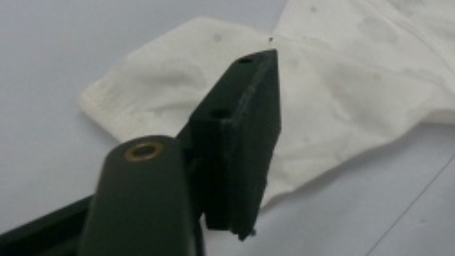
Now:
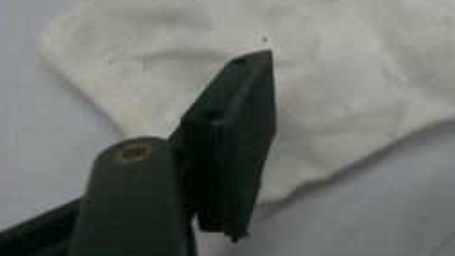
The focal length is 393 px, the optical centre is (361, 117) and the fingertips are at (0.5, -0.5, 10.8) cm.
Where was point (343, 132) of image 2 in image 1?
[304, 157]
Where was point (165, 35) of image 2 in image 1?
[172, 92]
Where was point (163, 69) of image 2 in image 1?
[170, 116]
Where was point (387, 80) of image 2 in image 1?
[335, 119]
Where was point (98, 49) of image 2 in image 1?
[123, 104]
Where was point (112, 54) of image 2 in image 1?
[133, 107]
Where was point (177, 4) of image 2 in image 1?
[181, 69]
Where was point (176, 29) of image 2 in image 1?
[180, 88]
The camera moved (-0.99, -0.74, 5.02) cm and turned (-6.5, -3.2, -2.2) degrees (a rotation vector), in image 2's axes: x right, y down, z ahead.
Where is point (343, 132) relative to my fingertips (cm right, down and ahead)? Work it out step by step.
In image 1: (304, 157)
Lens distortion: small, but there's too little parallax to triangulate reliably
Estimated depth: about 12.6 cm
Right of the camera = (x - centre x) * depth / focal length = (343 - 361) * 12.6 / 393 = -0.6 cm
Down from the camera = (y - centre y) * depth / focal length = (132 - 117) * 12.6 / 393 = 0.5 cm
From the fingertips = (right, down, depth) - fingertips = (-0.6, 0.5, 12.6) - (0.5, -0.5, 10.8) = (-1.1, 1.0, 1.8) cm
Would closing now pinch that exact spot? maybe
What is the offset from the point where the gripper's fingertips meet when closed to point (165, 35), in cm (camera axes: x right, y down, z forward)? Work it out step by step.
In image 1: (172, 92)
Lens distortion: small
With the camera's turn undone = (172, 92) rotated by (6.5, 3.2, 2.2) degrees = (198, 41)
Disparity in x = 198 - 165 = 33 px
Pixels from centre = 198 - 361 = -163 px
Depth = (focal length * move right - pixels from centre * move ahead) / disparity = (393 * (-0.99) - (-163) * 5.02) / 33 = (-389.07 - (-818.26)) / 33 = 429.19 / 33 = 13.0 cm
Right of the camera = (x - centre x) * depth / focal length = (165 - 361) * 13.0 / 393 = -6.5 cm
Down from the camera = (y - centre y) * depth / focal length = (35 - 117) * 13.0 / 393 = -2.7 cm
From the fingertips = (right, down, depth) - fingertips = (-6.5, -2.7, 13.0) - (0.5, -0.5, 10.8) = (-7.0, -2.2, 2.2) cm
Would closing now pinch that exact spot? no
